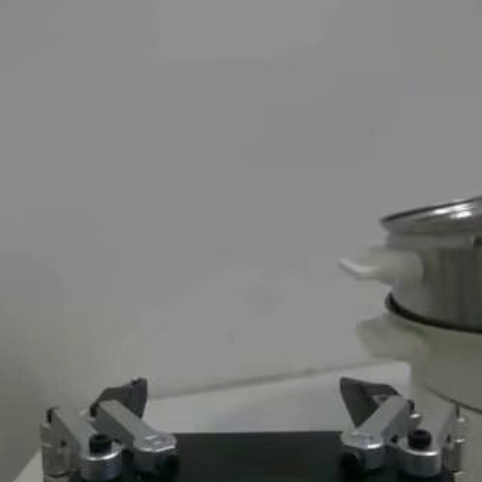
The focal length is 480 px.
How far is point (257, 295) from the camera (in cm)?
68.8
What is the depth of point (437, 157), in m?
0.655
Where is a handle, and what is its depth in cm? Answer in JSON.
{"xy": [393, 267], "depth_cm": 34.8}
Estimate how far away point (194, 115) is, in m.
0.654
